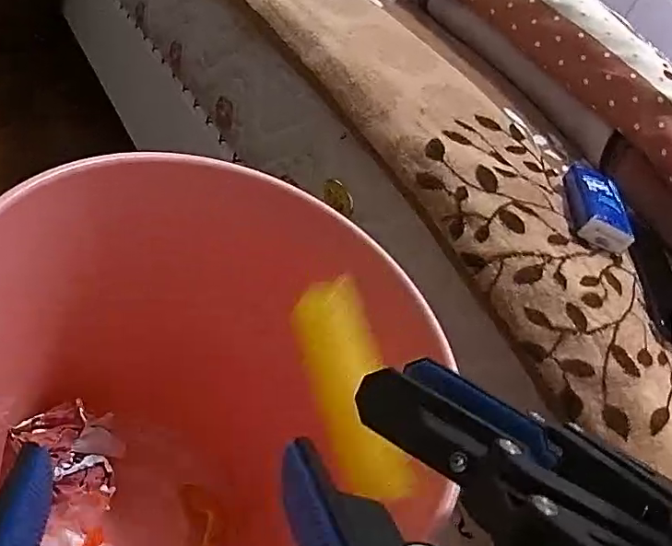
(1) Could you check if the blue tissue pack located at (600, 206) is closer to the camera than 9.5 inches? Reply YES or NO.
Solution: NO
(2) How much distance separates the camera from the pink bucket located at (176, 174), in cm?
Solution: 27.5 centimeters
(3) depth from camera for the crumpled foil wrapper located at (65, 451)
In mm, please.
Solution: 319 millimeters
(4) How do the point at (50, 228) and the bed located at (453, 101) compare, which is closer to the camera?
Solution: the point at (50, 228)
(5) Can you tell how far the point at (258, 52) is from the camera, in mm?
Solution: 619 millimeters
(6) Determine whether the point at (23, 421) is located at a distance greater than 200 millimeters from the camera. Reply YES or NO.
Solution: YES
